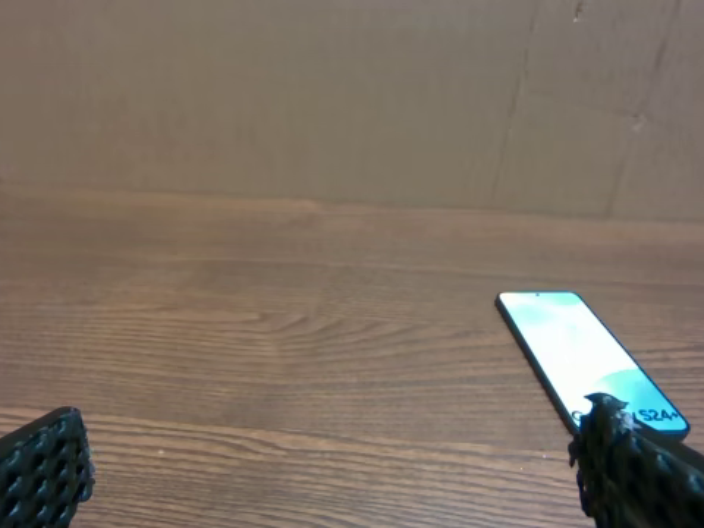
(1) Is the phone to the gripper's left or to its right?
Options: right | left
Solution: right
(2) How far forward must the end effector still travel before its fingertips draw even with the phone?
Options: 0.411 m | 0.205 m | 0.290 m
Solution: 0.205 m
